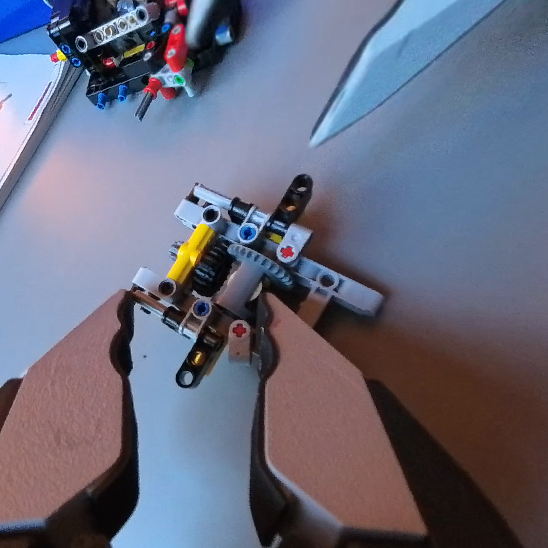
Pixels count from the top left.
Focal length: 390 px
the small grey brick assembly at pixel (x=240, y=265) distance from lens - 145 millimetres
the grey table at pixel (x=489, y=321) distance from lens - 144 millimetres
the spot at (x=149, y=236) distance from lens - 196 millimetres
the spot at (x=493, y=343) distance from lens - 140 millimetres
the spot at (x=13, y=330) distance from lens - 190 millimetres
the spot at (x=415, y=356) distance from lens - 143 millimetres
